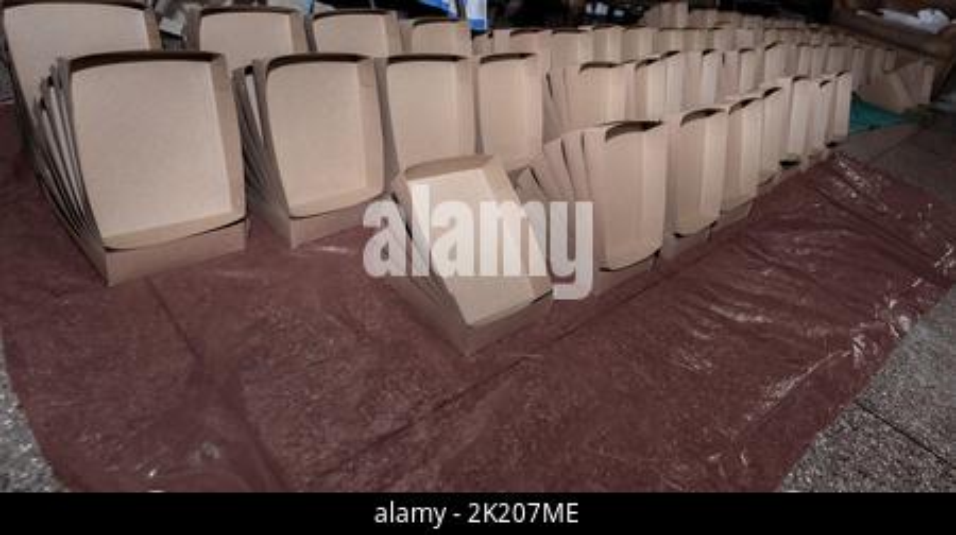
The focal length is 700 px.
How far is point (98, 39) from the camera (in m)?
1.15
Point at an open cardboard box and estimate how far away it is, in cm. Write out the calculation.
Position in the image: (128, 168)
Edges: (109, 54), (179, 264)
Apparent size = √((179 - 109)² + (264 - 54)²) = 221 px
Actual size ≈ 31.0 cm
Depth = focal length · actual size / apparent size = 700 · 31.0 / 221 = 98.2 cm
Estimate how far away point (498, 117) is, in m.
1.36
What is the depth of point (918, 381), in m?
1.11
